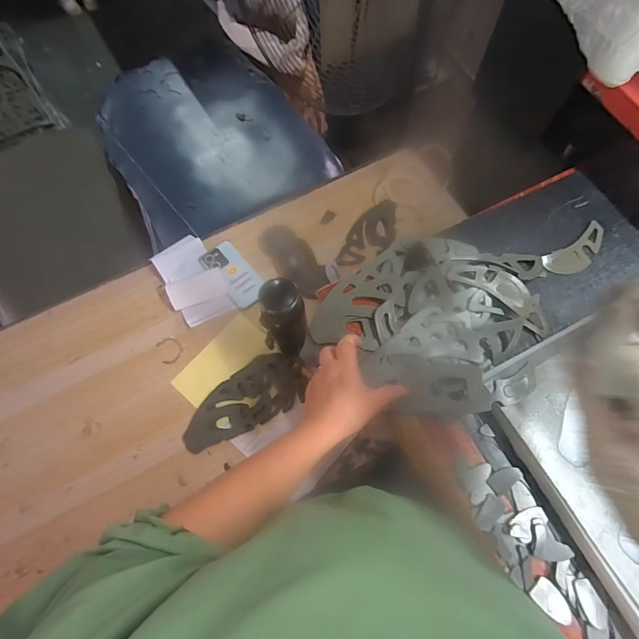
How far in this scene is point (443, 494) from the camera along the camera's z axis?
423mm

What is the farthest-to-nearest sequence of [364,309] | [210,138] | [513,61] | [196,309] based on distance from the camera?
1. [210,138]
2. [196,309]
3. [513,61]
4. [364,309]

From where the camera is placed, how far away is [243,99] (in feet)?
4.376

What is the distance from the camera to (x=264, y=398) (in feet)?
2.392

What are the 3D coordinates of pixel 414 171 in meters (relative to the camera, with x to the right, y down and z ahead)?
(0.236, -0.364, 0.908)

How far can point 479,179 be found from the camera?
77.9cm

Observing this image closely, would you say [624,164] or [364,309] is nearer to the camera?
[364,309]

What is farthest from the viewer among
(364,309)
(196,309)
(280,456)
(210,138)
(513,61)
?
(210,138)

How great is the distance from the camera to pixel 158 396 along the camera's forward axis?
28.69 inches

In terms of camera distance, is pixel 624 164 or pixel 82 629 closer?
pixel 82 629

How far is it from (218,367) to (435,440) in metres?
0.482

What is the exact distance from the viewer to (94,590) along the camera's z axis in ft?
0.696

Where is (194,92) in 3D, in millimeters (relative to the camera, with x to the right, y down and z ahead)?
(-445, -809, 1346)

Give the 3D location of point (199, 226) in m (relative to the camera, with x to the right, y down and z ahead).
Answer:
(-0.364, -0.282, 1.134)

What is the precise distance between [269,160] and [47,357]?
0.854 metres

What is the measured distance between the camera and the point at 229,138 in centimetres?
127.2

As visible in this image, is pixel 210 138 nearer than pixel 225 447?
No

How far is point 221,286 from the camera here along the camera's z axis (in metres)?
0.811

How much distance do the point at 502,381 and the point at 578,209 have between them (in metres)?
0.319

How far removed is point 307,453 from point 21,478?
2.182 feet

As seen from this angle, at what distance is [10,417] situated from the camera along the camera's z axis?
0.750m

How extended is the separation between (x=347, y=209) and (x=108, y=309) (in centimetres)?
59.9

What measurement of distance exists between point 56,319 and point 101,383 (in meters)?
0.193
